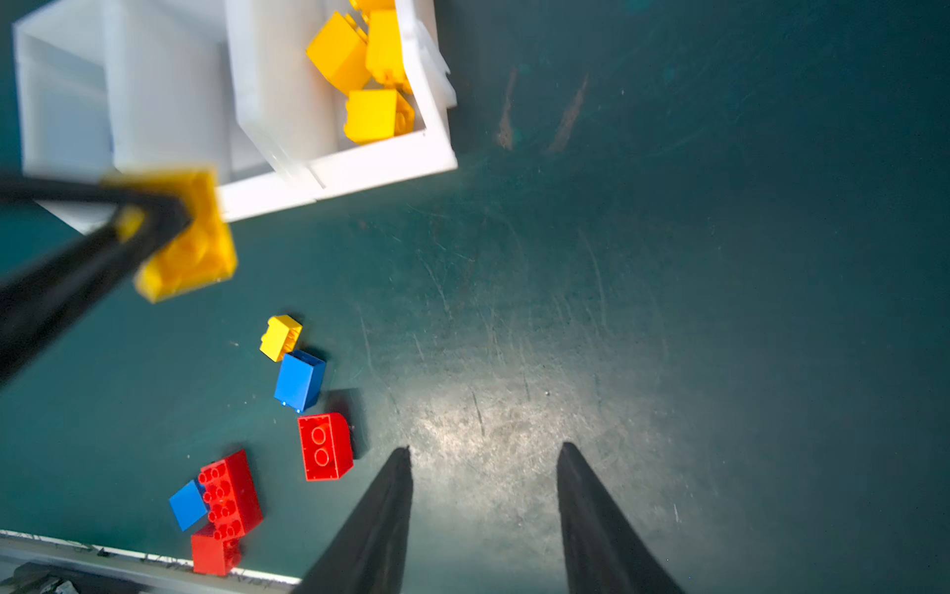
If the photo were rotated 90 degrees clockwise, which would be further right: the yellow lego at (x=338, y=46) or the blue brick at (x=302, y=368)?
the yellow lego
Which thirds line would the blue brick at (x=302, y=368) have to cross the centre of the frame to reach: right or left?
right
